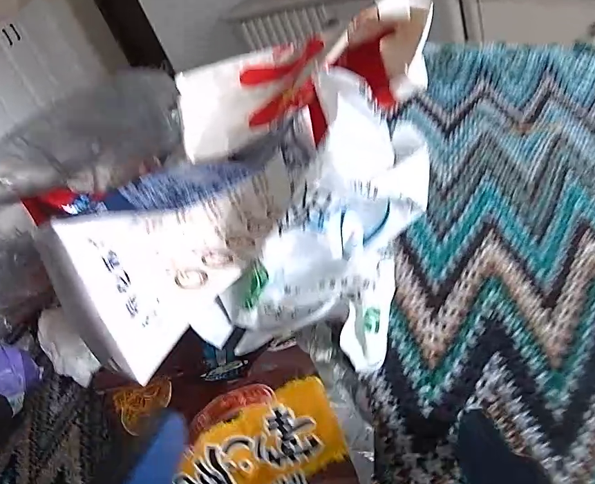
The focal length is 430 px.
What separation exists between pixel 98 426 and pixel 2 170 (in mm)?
114

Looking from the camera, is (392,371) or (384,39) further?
(384,39)

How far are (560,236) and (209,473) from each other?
15.5 centimetres

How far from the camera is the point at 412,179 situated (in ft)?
0.465

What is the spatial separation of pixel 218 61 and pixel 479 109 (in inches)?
61.58

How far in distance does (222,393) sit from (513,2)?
99.8 cm

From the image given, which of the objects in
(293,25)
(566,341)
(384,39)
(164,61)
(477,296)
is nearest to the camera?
(566,341)

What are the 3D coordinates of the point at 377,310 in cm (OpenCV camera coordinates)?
(2.6, 2.2, 13.7)

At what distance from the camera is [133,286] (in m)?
0.117

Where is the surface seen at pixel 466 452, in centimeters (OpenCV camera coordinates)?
(4.1, 5.0, 8.7)

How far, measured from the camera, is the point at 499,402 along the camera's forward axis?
11.5cm

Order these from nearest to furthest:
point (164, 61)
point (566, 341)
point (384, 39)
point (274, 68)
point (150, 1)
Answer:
point (566, 341) → point (384, 39) → point (274, 68) → point (150, 1) → point (164, 61)

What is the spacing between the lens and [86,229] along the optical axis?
110mm

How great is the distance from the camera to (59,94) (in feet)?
7.609

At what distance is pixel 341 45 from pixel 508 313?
124 mm

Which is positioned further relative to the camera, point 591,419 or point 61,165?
point 61,165

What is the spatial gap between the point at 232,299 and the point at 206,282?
0.010 metres

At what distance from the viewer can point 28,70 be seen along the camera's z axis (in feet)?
6.904

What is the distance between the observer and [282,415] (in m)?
0.106

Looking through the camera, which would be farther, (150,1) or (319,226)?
(150,1)

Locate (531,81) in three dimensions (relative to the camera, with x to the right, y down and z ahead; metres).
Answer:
(0.147, -0.109, 0.232)

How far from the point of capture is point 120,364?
112 millimetres

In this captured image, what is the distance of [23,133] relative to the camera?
12.9cm
